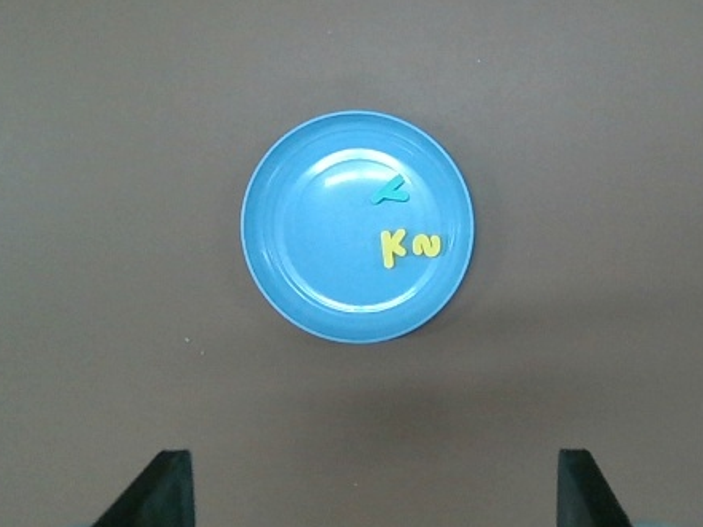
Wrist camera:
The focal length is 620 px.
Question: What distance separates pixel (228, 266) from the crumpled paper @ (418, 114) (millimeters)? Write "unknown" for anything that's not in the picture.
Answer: unknown

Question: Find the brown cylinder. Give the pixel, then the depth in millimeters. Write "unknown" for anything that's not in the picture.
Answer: unknown

